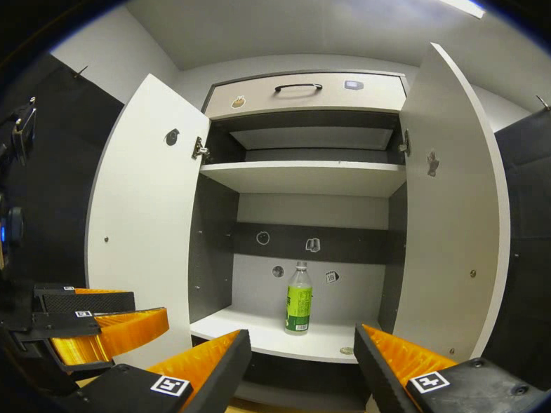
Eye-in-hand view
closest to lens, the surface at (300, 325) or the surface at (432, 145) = the surface at (432, 145)
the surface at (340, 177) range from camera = 50.5 cm
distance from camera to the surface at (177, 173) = 44.4 cm
